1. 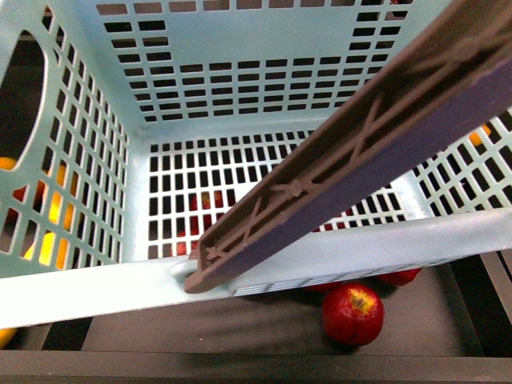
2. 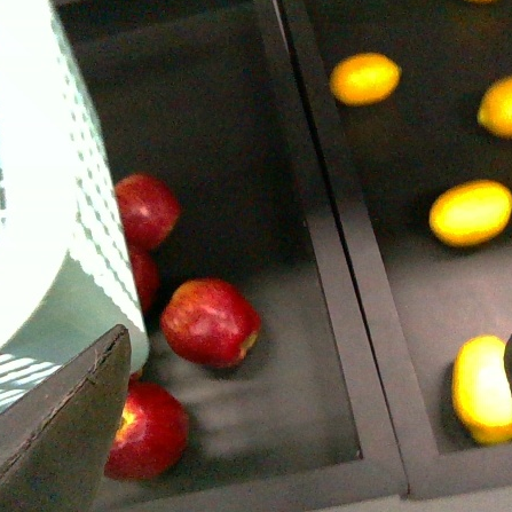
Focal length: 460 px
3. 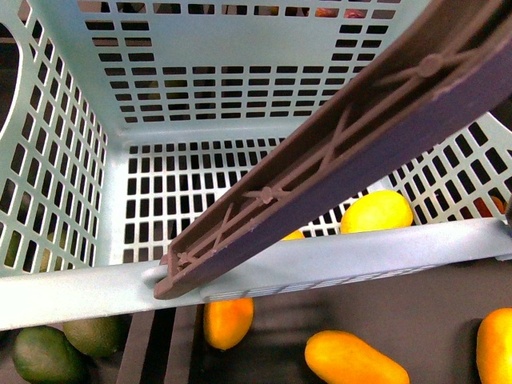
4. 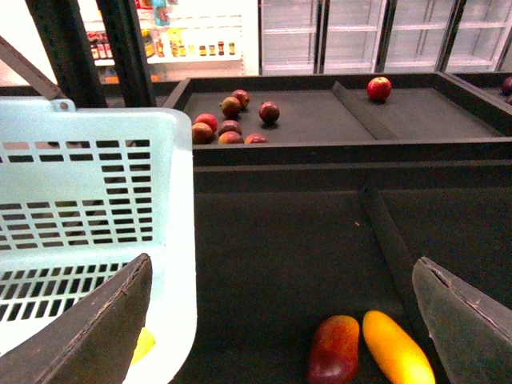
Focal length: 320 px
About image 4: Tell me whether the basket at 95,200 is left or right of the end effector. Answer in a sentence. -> Horizontally, the basket at 95,200 is offset from the gripper to the left.
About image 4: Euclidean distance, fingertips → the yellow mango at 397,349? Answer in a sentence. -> The gap from the gripper tips to the yellow mango at 397,349 is around 425 millimeters.
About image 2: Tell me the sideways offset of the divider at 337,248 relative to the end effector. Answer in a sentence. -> The TCP must translate sideways to align with the divider at 337,248, by 41 millimeters right.
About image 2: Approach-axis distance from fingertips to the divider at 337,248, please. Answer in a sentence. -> The forward distance from the fingertips along the tool axis to the divider at 337,248 is 268 millimeters.
